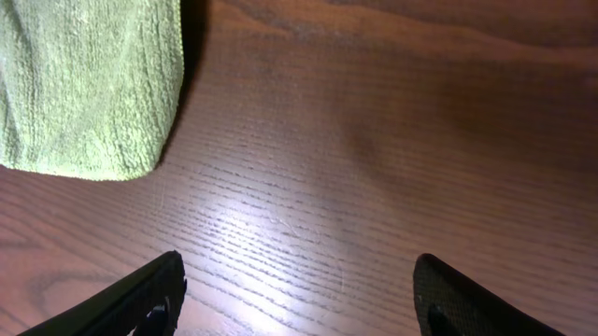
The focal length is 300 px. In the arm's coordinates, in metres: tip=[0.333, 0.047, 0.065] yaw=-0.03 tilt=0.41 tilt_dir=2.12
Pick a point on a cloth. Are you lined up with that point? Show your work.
Cloth: at (92, 50)
Where the gripper would land: (329, 217)
Error right in the picture ≈ -0.157 m
Error up in the picture ≈ 0.100 m
Picture right, in the arm's axes = (cos(yaw), sin(yaw)) = (cos(-0.03), sin(-0.03)) = (1.000, -0.030)
Picture up, in the arm's axes = (-sin(yaw), cos(yaw)) = (0.030, 1.000)
Move = error right × picture right + error up × picture up = -0.157 × (1.000, -0.030) + 0.100 × (0.030, 1.000) = (-0.154, 0.105) m
Goal = tip + move = (0.333, 0.047) + (-0.154, 0.105) = (0.179, 0.152) m
Distance to move = √((-0.154)² + 0.105²) = 0.186 m
Lined up (within 0.02 m)? 0.186 ≥ 0.02, so no
